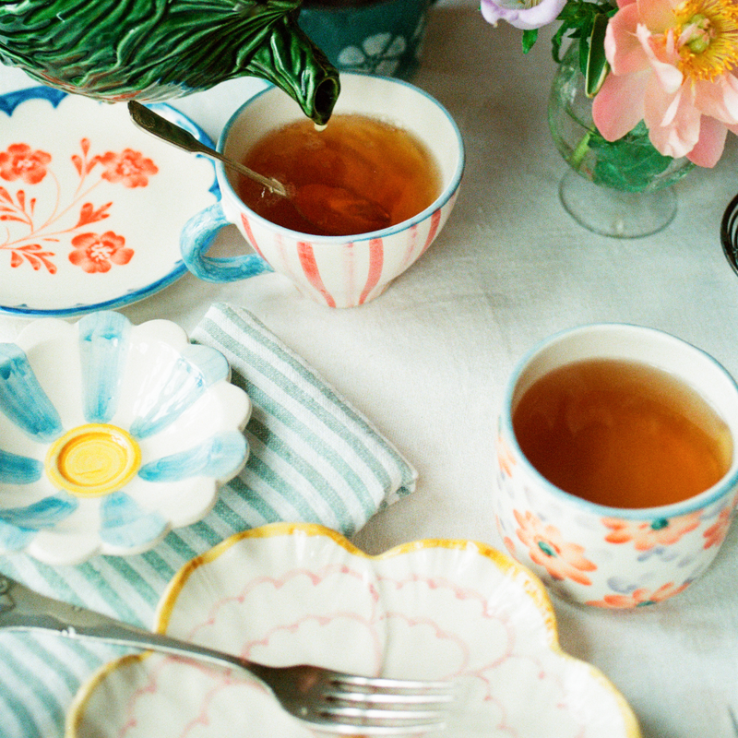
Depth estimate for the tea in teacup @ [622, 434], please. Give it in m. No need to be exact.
0.44
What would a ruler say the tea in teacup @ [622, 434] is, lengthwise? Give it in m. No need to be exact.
0.08
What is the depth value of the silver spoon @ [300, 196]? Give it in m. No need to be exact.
0.52
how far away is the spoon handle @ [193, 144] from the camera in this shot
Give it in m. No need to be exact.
0.51
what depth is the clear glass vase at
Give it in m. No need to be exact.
0.53
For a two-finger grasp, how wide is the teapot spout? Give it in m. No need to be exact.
0.02
